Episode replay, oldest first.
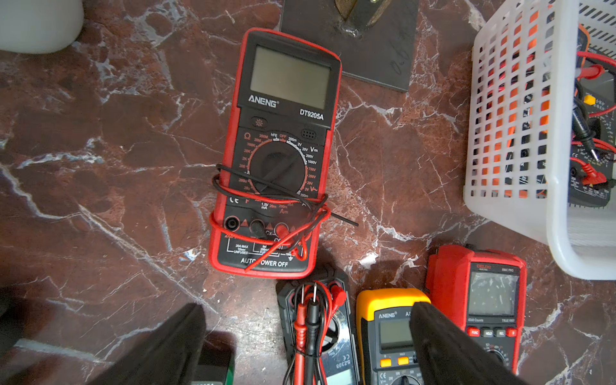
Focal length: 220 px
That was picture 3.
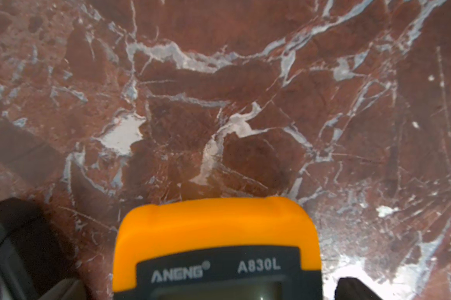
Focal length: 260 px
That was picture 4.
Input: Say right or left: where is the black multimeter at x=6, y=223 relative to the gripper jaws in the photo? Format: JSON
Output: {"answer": "left"}
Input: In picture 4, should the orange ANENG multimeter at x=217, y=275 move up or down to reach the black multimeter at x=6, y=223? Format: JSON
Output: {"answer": "up"}
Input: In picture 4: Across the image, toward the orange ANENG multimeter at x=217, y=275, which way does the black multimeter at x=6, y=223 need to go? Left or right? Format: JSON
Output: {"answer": "right"}
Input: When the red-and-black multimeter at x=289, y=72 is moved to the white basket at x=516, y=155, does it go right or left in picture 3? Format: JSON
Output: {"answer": "right"}
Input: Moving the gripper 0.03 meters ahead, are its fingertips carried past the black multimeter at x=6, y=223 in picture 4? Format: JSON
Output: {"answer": true}
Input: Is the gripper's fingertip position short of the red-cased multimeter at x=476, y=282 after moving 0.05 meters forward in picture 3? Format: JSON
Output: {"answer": true}
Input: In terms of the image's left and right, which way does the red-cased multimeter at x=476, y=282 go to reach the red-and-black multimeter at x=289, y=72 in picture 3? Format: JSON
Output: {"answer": "left"}
